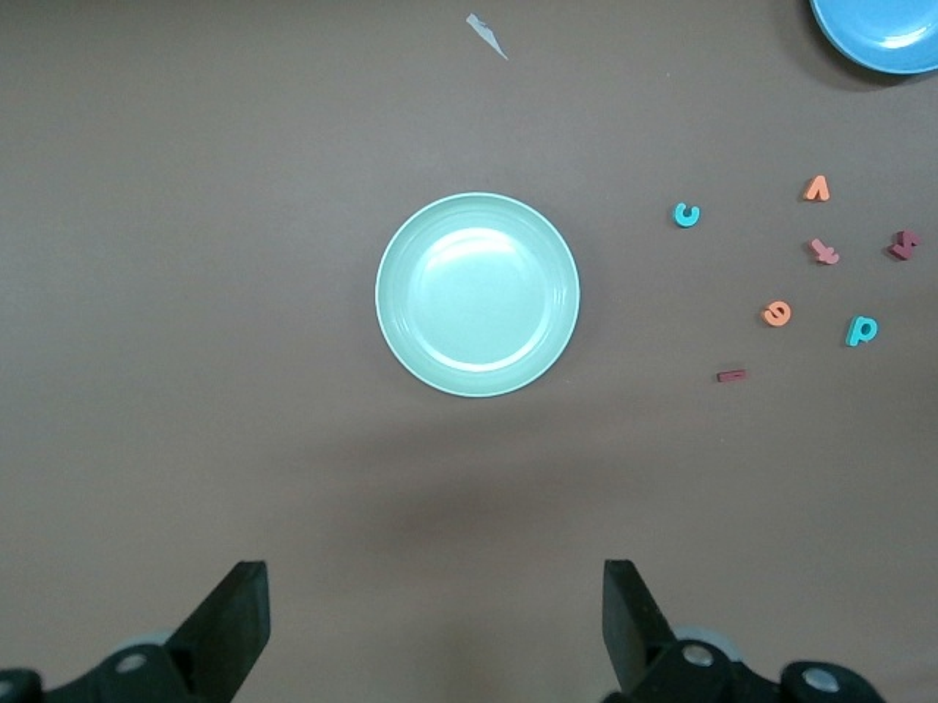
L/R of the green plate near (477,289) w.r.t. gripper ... Right.
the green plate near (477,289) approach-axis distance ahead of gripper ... 0.41 m.
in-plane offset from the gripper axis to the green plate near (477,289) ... Right by 0.01 m, then up by 0.10 m.
